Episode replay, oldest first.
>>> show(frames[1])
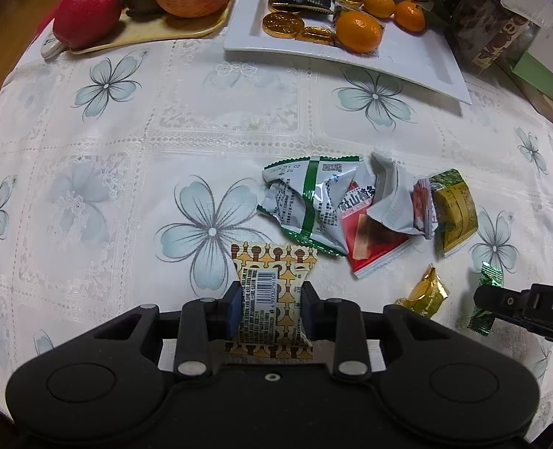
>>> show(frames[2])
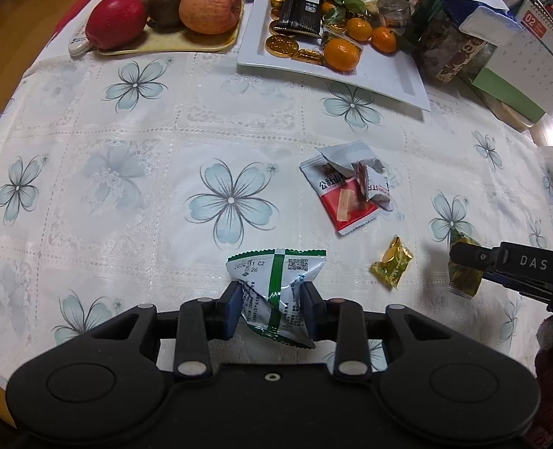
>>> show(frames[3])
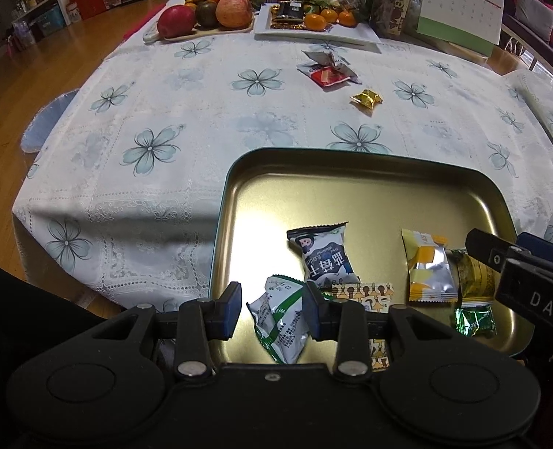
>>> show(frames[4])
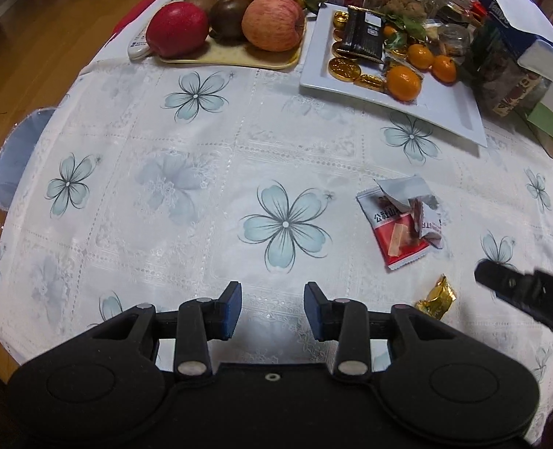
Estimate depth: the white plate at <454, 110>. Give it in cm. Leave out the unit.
29.2

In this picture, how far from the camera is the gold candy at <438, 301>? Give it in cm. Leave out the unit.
21.0

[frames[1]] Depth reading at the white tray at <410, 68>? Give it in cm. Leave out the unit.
20.5

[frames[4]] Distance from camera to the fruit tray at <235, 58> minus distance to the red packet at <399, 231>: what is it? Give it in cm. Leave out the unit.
6.8

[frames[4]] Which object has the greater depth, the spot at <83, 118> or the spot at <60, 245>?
spot at <83, 118>

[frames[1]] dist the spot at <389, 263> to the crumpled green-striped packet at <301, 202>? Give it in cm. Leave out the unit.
8.3

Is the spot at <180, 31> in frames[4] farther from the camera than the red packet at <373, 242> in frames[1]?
yes

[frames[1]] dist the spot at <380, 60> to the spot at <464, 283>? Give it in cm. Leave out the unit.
21.0

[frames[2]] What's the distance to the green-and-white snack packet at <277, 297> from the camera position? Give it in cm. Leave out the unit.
14.4

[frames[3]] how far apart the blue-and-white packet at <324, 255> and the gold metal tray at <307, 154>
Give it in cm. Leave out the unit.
10.2

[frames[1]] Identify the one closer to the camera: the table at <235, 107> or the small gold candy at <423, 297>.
small gold candy

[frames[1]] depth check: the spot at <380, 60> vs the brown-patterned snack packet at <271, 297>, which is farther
spot at <380, 60>

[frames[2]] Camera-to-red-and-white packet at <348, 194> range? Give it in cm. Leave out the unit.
24.6

